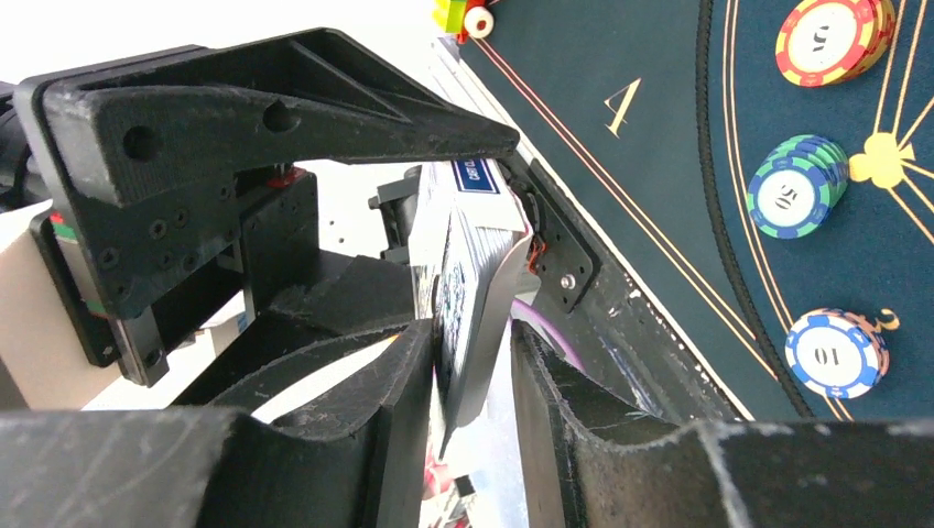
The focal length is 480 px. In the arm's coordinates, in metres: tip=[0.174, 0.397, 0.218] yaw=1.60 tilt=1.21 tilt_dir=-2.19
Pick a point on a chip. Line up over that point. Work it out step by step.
Chip: pixel (828, 28)
Going straight down, the gripper lands at: (838, 286)
Offset right in the picture ≈ -0.010 m
Offset up in the picture ≈ 0.116 m
Picture right, in the arm's axes = (cos(yaw), sin(yaw)) = (cos(1.60), sin(1.60)) = (-0.029, 1.000)
Picture up, in the arm's axes = (-sin(yaw), cos(yaw)) = (-1.000, -0.029)
Move = offset right × picture right + offset up × picture up = -0.010 × (-0.029, 1.000) + 0.116 × (-1.000, -0.029) = (-0.116, -0.013) m
Target = tip + move = (0.174, 0.397) + (-0.116, -0.013) = (0.058, 0.384) m
Length of the move = √((-0.116)² + (-0.013)²) = 0.117 m
Lined up to begin with (within 0.02 m)? 0.117 ≥ 0.02, so no
